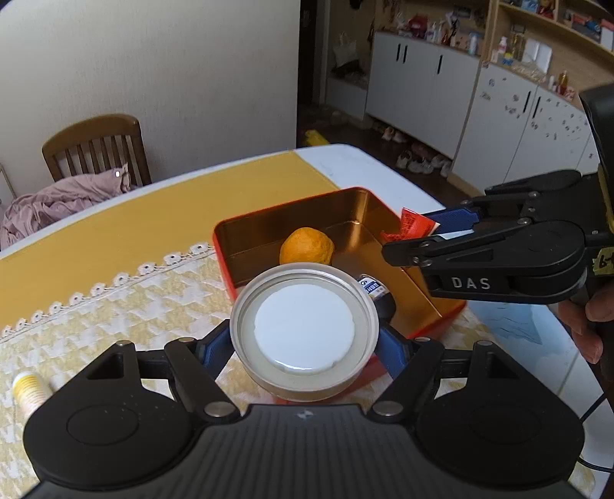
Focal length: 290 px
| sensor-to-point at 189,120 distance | 97.3 cm |
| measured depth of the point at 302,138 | 161.4 cm |
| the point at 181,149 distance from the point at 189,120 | 12.5 cm |
